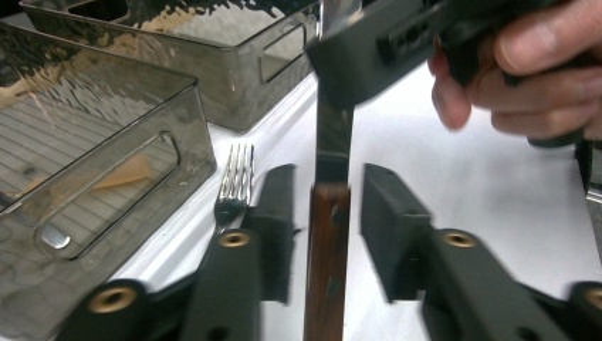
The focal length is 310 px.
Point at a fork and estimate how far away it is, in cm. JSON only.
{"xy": [234, 186], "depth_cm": 23.2}
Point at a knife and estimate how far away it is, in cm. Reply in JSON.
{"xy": [328, 235], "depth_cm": 8.6}
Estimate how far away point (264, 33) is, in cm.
24.6
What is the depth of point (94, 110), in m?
0.288
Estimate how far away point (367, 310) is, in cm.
17.1
